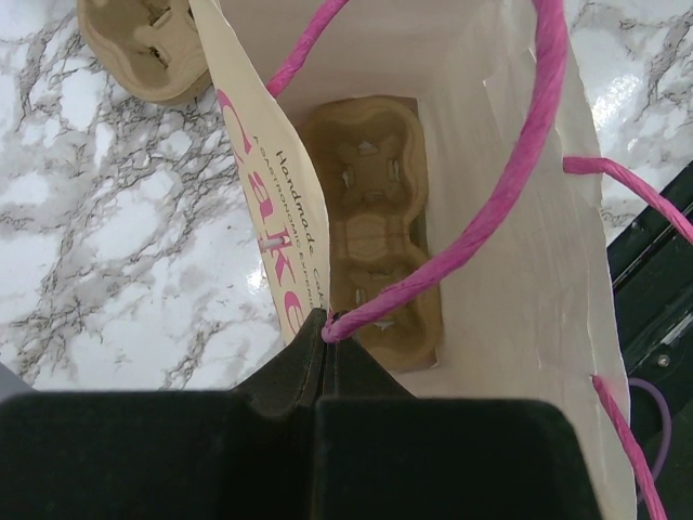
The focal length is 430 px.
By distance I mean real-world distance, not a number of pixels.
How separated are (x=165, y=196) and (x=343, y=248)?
0.621ft

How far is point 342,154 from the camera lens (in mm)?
334

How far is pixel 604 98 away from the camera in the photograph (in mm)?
367

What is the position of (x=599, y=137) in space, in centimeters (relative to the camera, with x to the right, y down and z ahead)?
(22.5, -11.5, 37.8)

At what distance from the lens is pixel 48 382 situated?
1.407 feet

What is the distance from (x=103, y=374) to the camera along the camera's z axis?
42.5 centimetres

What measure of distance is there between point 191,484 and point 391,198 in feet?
1.050

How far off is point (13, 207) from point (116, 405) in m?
0.486

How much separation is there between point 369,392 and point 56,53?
0.462 meters

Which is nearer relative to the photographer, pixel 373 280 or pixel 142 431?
pixel 142 431

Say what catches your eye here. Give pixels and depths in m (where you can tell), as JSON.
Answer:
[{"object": "paper bag", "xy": [509, 314]}, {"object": "cardboard cup carrier", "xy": [374, 217], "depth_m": 0.330}, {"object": "pink handle", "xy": [520, 184]}]

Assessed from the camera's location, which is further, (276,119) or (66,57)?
(66,57)

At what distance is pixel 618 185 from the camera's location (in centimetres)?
37.6

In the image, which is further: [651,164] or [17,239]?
[17,239]

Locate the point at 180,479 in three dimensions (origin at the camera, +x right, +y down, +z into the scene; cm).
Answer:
(-1.2, 1.5, 3.0)

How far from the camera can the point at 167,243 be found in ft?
1.323

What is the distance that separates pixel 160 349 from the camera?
0.419 meters

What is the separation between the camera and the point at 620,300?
39.3 cm
